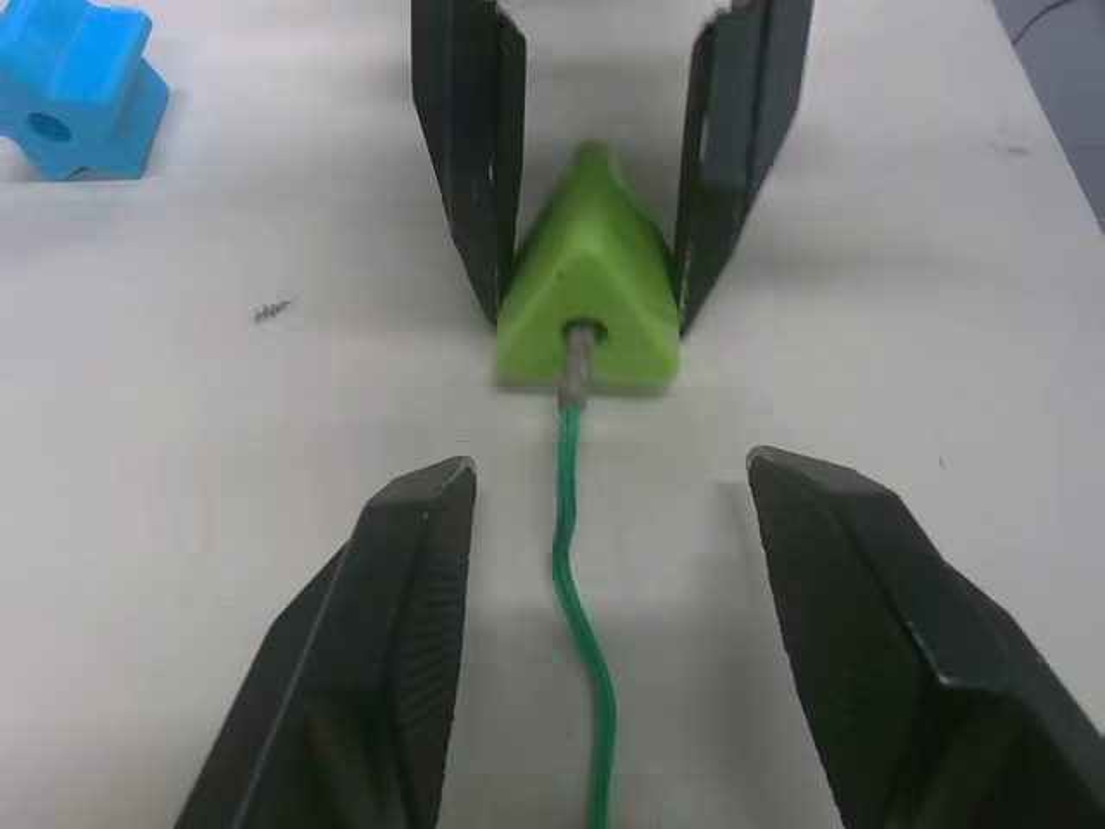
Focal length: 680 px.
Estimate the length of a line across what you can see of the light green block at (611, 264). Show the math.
True size ≈ 2.6 cm
Opposite edges: (519, 262), (668, 266)
Apparent size = sqrt((668 - 519)^2 + (266 - 262)^2) = 149 px
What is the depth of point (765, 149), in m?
0.102
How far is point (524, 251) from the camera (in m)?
0.122
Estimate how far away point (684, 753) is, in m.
0.092
